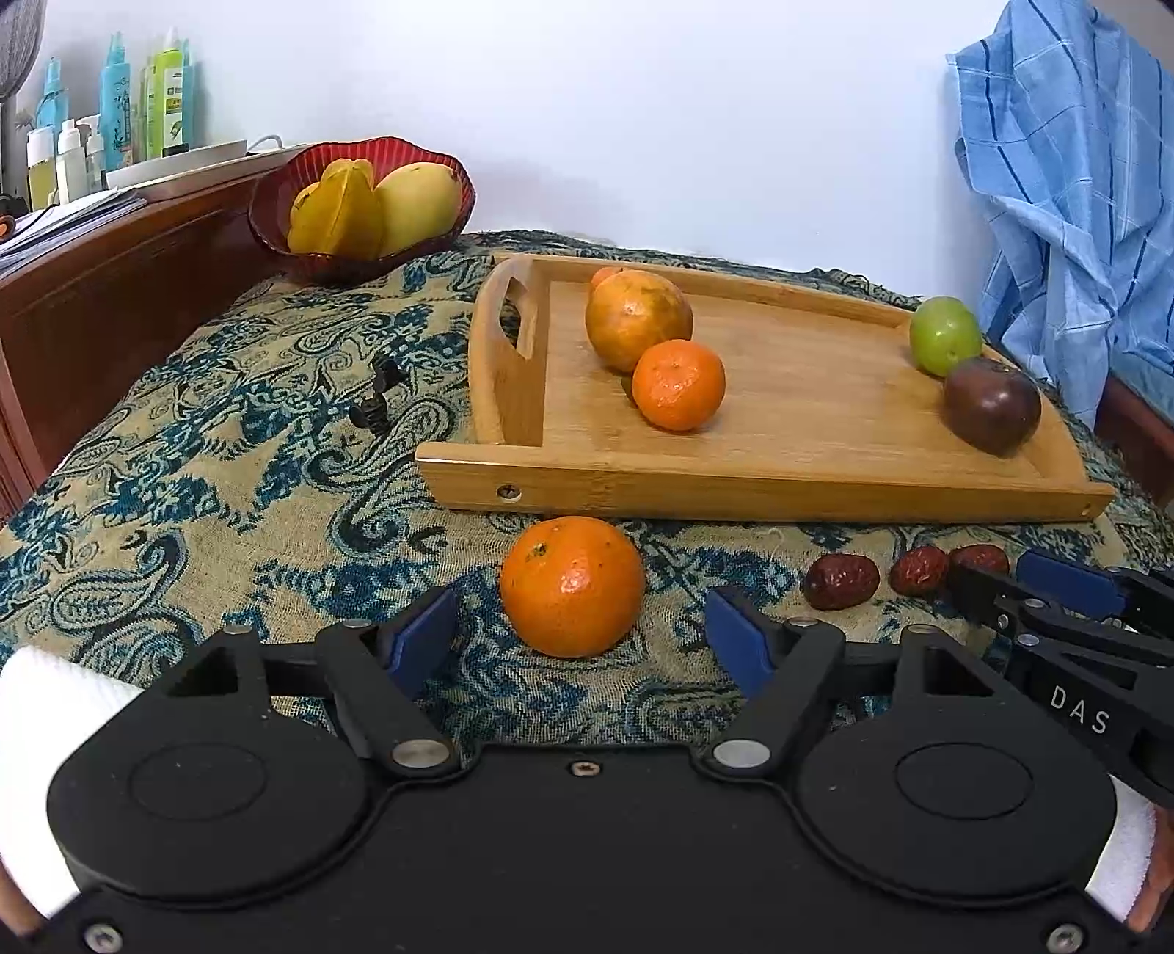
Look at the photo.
[request] I need the width of the big orange seen at (572, 574). I need it in cm. A rough figure will do. Leave out the unit.
[reply] 4
[request] Of the paisley cloth seen at (230, 494) and the red bowl seen at (279, 187), which sits deeper in the scene?
[reply] red bowl
